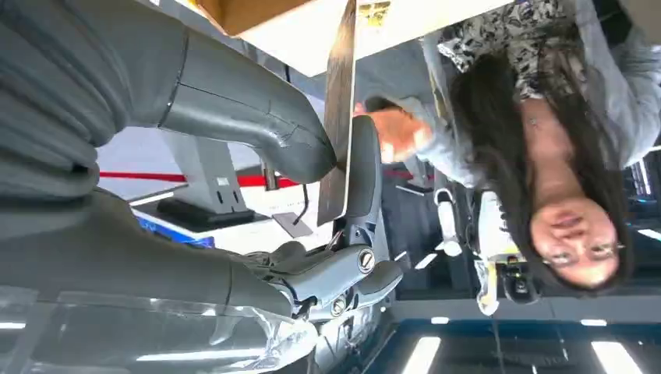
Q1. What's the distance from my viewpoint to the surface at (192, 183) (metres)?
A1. 1.19 metres

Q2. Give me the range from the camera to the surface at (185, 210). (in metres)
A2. 1.18 metres

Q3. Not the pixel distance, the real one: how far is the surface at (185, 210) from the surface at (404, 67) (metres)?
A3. 2.28 metres

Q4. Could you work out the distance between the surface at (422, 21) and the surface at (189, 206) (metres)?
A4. 0.99 metres

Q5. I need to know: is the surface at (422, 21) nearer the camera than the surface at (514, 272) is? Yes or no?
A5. yes

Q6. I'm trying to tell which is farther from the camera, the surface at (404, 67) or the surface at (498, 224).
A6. the surface at (404, 67)

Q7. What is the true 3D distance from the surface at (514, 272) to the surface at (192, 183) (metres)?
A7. 1.57 metres

